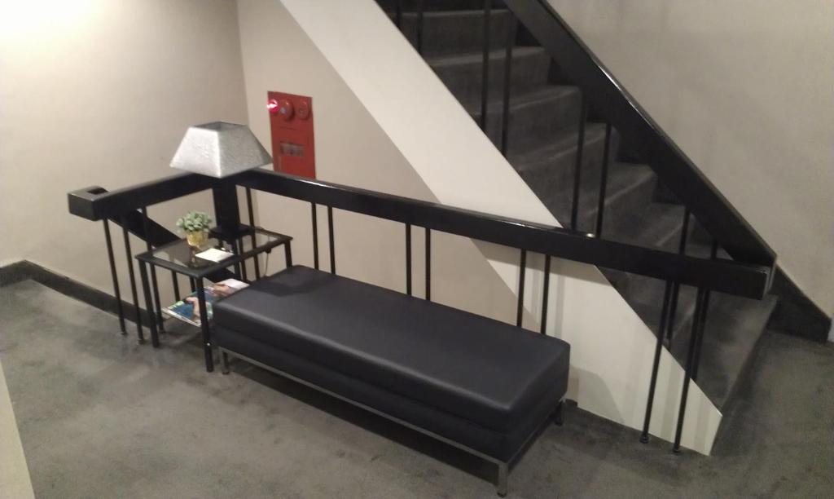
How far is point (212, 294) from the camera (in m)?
2.697
